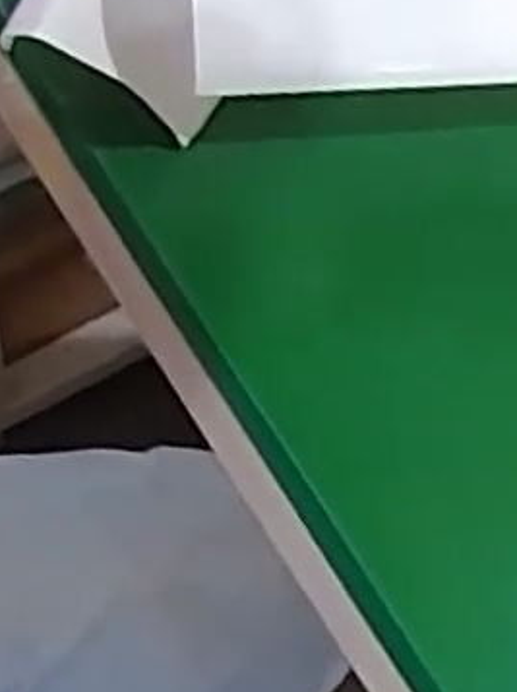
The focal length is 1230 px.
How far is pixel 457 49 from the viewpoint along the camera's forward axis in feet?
1.068

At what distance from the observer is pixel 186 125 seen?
1.100 ft

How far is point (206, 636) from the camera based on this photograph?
0.493 metres

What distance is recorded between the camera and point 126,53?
324mm

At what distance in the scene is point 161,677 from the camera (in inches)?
19.83

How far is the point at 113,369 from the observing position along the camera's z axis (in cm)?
106.3

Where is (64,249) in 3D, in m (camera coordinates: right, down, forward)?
(-0.155, -0.076, 0.990)

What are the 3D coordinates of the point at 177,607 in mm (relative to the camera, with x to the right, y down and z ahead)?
(-32, 105, 487)

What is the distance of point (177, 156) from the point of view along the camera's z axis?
342 millimetres

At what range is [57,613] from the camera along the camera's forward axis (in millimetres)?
482

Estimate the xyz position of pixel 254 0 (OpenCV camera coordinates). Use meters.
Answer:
(-0.002, -0.082, 0.315)

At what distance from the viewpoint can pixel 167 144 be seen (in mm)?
339
